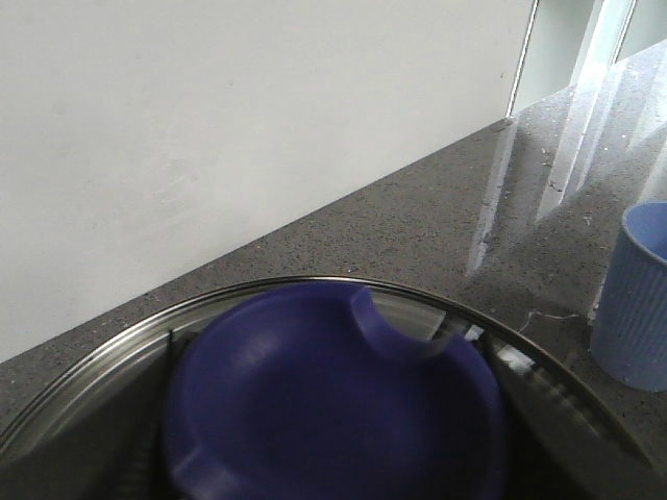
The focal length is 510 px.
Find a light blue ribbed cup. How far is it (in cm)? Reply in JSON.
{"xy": [628, 343], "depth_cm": 32.0}
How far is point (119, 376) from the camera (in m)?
0.159
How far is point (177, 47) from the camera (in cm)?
31.8
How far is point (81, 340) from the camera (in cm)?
34.7
